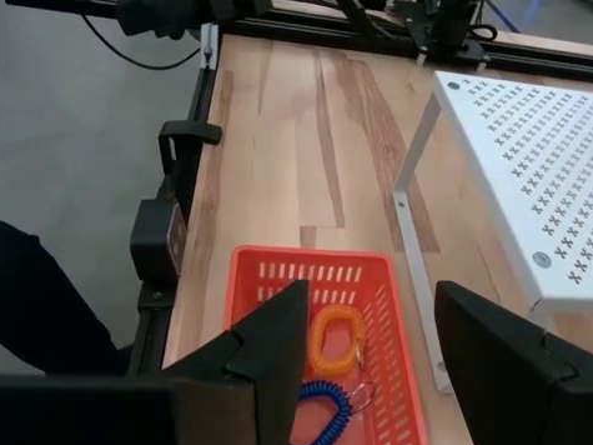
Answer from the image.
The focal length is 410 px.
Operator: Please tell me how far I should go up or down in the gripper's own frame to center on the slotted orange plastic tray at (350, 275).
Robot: 0.083 meters down
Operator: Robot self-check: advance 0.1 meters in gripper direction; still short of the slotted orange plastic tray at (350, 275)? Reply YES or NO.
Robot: YES
